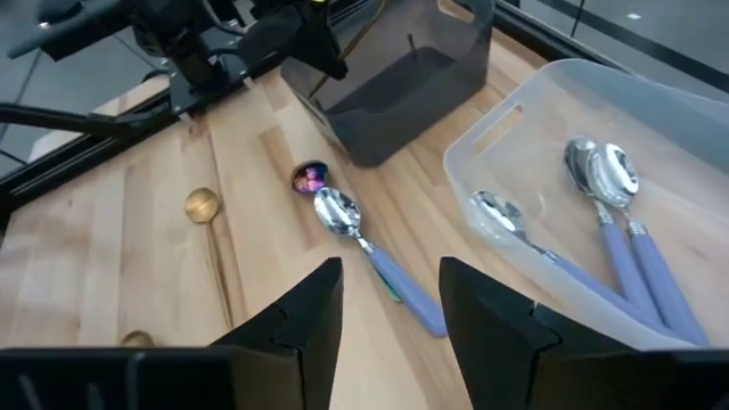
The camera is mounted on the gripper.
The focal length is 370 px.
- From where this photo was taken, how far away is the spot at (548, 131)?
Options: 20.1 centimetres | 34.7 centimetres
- 34.7 centimetres
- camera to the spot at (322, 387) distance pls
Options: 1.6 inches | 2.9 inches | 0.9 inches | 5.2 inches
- 2.9 inches
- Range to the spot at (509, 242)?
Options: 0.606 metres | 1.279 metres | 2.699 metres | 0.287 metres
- 0.287 metres
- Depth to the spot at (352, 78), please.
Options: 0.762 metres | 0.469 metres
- 0.469 metres
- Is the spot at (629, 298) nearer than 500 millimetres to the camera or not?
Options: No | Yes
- Yes
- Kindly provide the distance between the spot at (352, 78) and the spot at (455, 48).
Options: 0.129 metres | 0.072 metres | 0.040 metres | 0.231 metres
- 0.129 metres
